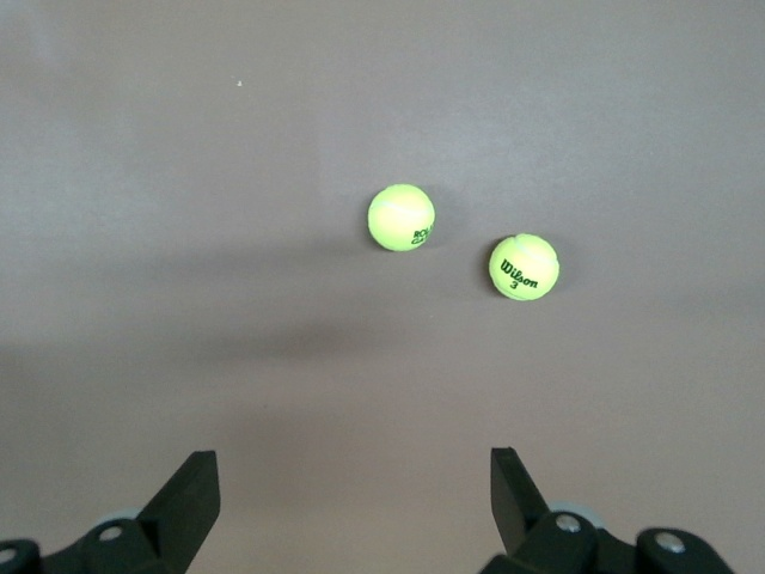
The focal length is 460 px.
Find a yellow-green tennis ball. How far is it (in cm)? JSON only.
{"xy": [402, 214], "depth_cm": 44.2}
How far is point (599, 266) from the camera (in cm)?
50.8
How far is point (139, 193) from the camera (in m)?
0.507
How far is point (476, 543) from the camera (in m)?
0.577
